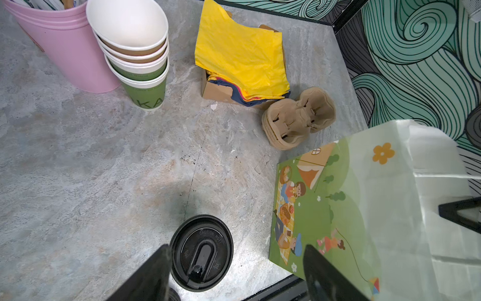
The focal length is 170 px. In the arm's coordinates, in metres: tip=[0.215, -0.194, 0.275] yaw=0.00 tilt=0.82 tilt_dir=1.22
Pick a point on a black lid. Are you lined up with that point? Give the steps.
Black lid: pixel (201, 242)
Where the gripper would land if lowered vertically: (200, 225)
Offset right in the picture ≈ 0.002 m
Offset up in the picture ≈ -0.020 m
Picture right, in the arm's axes = (cos(yaw), sin(yaw)) = (cos(0.00), sin(0.00)) = (1.000, 0.000)
Picture up, in the arm's axes = (-sin(yaw), cos(yaw)) = (0.000, 1.000)
Move = offset right × picture right + offset up × picture up = 0.002 × (1.000, 0.000) + (-0.020) × (0.000, 1.000) = (0.002, -0.020) m
New position = tip + move = (0.215, -0.194) + (0.002, -0.020) = (0.217, -0.214) m
Length of the move = √(0.002² + (-0.020)²) = 0.02010 m
Lined up (within 0.02 m)? 0.02010 ≥ 0.02, so no
